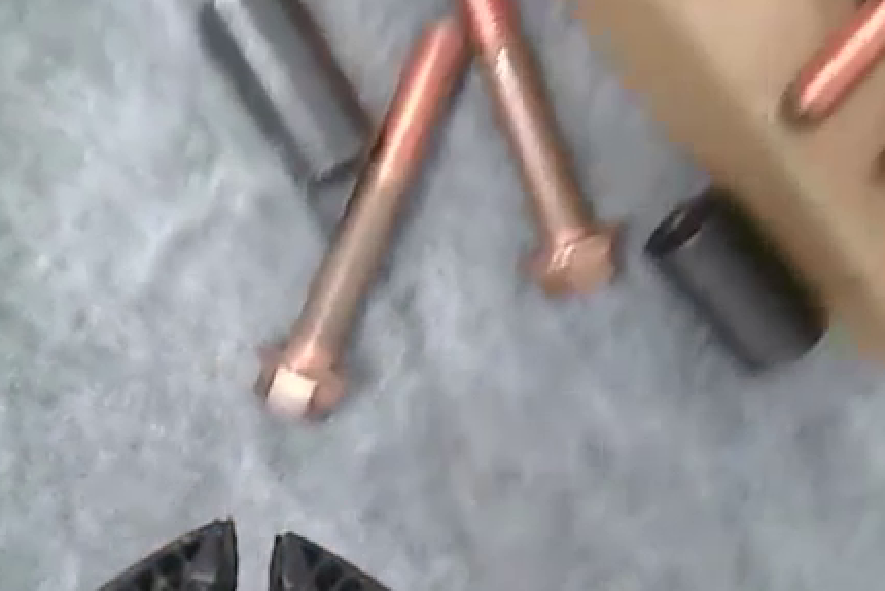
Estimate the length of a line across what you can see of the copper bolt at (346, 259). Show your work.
True span ~ 7.7 cm
Edges: (288, 416), (434, 22)
Span in the image = sqrt((434 - 288)**2 + (416 - 22)**2) = 420 px
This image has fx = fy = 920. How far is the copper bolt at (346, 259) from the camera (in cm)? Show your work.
Distance = focal length * true span / span in the image = 920 * 7.7 / 420 = 16.9 cm
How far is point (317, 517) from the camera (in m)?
0.190
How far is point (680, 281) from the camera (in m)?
0.179
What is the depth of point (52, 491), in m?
0.183
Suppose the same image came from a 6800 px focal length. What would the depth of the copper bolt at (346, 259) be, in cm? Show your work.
Distance = focal length * true span / span in the image = 6800 * 7.7 / 420 = 124.7 cm
